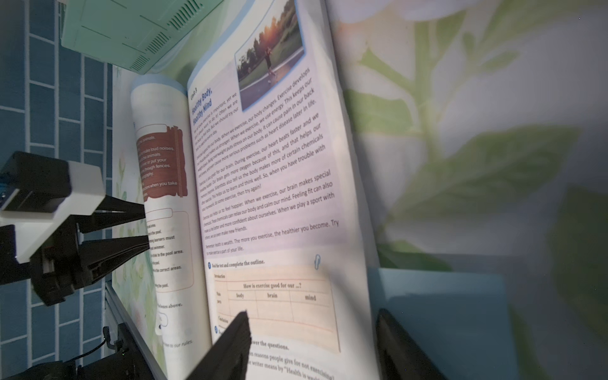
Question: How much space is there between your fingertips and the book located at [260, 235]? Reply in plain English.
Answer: Distance from the claw tips to the book is estimated at 6.5 cm.

